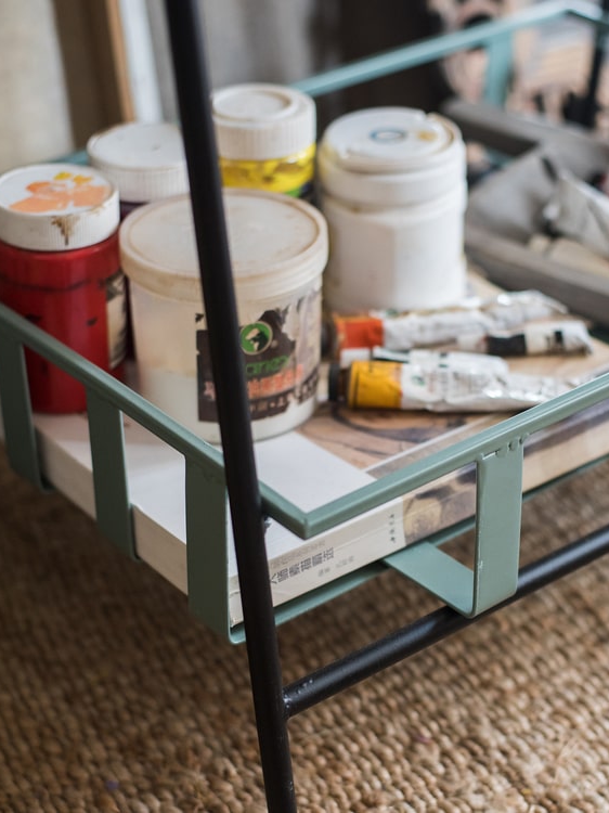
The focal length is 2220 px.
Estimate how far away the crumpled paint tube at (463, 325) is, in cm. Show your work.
Edges: (334, 338), (563, 307)
Actual size ≈ 11.7 cm
Apparent size = √((563 − 334)² + (338 − 307)²) = 231 px
Depth = focal length × actual size ÷ apparent size = 2220 × 11.7 ÷ 231 = 112.4 cm
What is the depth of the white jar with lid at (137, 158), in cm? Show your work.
Edges: (89, 158), (185, 159)
Actual size ≈ 4.8 cm
Apparent size = √((185 − 89)² + (159 − 158)²) = 96 px
Depth = focal length × actual size ÷ apparent size = 2220 × 4.8 ÷ 96 = 111.0 cm
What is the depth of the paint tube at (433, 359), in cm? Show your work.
Edges: (340, 356), (505, 362)
Actual size ≈ 8.2 cm
Apparent size = √((505 − 340)² + (362 − 356)²) = 165 px
Depth = focal length × actual size ÷ apparent size = 2220 × 8.2 ÷ 165 = 110.3 cm
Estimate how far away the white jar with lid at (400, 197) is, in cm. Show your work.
Edges: (391, 107), (392, 310)
Actual size ≈ 10.4 cm
Apparent size = √((392 − 391)² + (310 − 107)²) = 203 px
Depth = focal length × actual size ÷ apparent size = 2220 × 10.4 ÷ 203 = 113.7 cm
